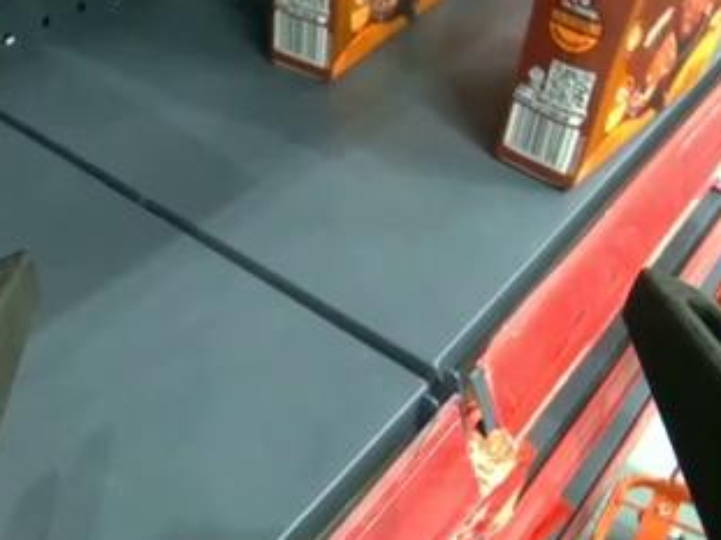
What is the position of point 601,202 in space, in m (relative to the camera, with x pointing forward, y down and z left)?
(0.375, -0.030, -0.112)

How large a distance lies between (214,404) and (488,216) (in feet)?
0.521

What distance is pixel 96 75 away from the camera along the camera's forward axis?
1.257 ft

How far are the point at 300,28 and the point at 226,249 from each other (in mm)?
152

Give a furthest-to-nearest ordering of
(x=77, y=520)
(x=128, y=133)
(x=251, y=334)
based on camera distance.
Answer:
(x=128, y=133)
(x=251, y=334)
(x=77, y=520)

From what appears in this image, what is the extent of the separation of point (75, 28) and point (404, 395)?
0.920ft

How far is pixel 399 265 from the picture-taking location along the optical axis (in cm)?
31.3

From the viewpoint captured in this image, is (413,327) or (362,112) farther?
(362,112)

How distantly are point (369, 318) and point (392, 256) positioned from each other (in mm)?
40

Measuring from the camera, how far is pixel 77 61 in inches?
15.36

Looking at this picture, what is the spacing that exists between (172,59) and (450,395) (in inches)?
9.40

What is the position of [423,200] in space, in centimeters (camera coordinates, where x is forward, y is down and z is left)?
(34.9, -3.0, -2.7)

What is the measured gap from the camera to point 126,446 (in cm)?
23.2

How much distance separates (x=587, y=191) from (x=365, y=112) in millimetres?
113

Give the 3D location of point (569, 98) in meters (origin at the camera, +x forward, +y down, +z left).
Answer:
(0.349, -0.073, -0.089)

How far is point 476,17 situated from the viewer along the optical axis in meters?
0.472

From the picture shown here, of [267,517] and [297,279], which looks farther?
[297,279]

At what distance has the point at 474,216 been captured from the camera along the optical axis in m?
0.345

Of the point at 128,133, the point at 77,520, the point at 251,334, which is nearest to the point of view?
the point at 77,520

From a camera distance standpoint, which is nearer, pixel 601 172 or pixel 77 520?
pixel 77 520

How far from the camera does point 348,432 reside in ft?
0.806

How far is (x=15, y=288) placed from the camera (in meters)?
0.111

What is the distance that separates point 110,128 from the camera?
35.3 centimetres
